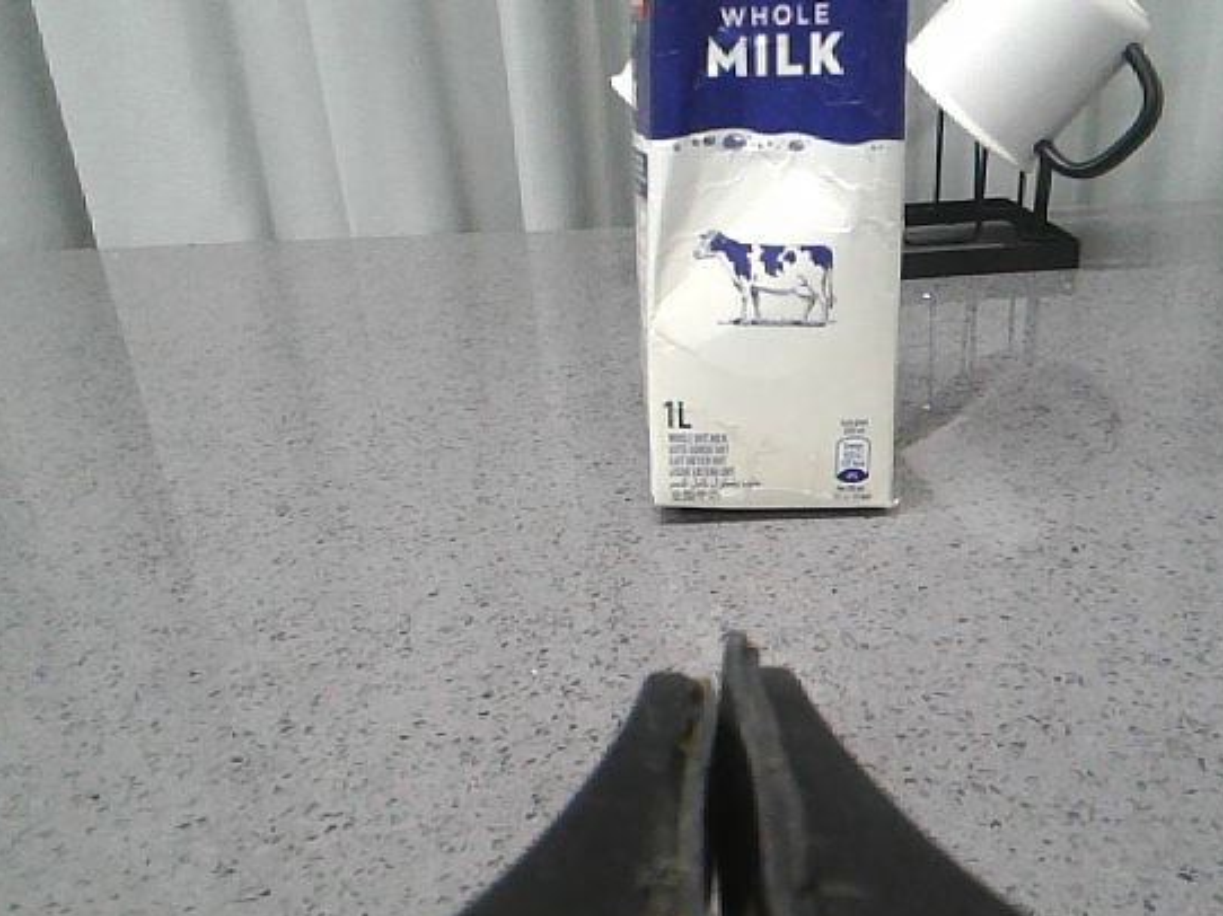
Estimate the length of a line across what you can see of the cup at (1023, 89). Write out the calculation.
Actual size ≈ 10.9 cm
Endpoints: (926, 89), (1160, 89)
Apparent size = 1160 − 926 = 234 px
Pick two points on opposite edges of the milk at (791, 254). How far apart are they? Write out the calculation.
Actual size ≈ 7.2 cm
Endpoints: (639, 254), (899, 254)
Apparent size = 899 − 639 = 260 px
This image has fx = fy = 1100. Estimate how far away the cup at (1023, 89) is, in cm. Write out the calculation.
Distance = focal length × actual size / apparent size = 1100 × 10.9 / 234 = 51.2 cm
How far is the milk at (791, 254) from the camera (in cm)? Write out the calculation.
Distance = focal length × actual size / apparent size = 1100 × 7.2 / 260 = 30.5 cm
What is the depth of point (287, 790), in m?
0.24
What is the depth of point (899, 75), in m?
0.29
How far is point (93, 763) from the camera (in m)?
0.25
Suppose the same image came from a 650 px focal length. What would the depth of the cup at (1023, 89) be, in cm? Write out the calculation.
Distance = focal length × actual size / apparent size = 650 × 10.9 / 234 = 30.3 cm
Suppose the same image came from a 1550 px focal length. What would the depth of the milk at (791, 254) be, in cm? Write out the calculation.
Distance = focal length × actual size / apparent size = 1550 × 7.2 / 260 = 42.9 cm
